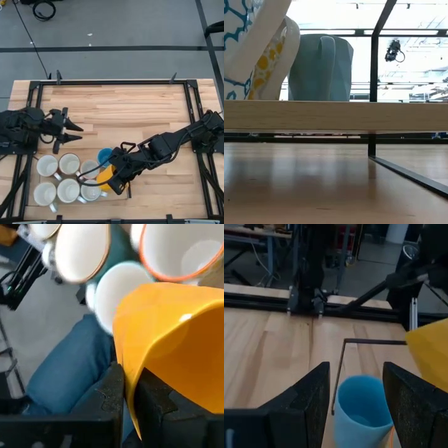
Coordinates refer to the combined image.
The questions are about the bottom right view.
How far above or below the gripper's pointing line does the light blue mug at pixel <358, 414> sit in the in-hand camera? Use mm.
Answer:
down by 194 mm
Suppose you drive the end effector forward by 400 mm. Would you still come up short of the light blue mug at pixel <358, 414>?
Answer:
no
